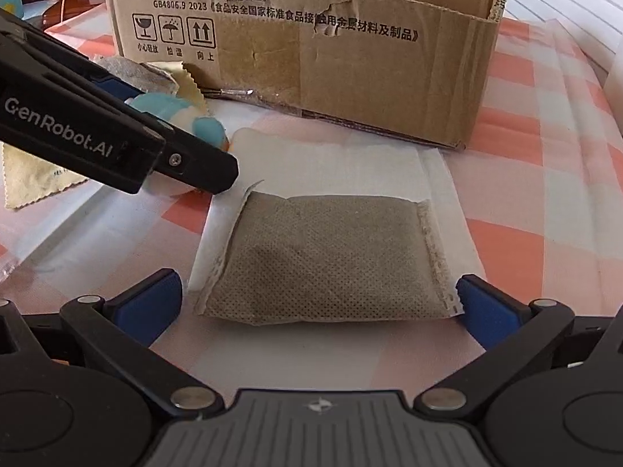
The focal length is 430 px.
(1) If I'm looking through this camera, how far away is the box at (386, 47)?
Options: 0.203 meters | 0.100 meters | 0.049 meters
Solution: 0.203 meters
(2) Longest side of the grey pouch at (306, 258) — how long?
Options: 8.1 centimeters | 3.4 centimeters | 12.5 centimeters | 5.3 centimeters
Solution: 8.1 centimeters
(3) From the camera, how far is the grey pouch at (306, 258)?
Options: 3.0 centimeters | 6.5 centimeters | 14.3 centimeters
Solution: 14.3 centimeters
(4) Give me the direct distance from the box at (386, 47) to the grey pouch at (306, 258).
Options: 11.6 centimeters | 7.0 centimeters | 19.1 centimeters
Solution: 11.6 centimeters
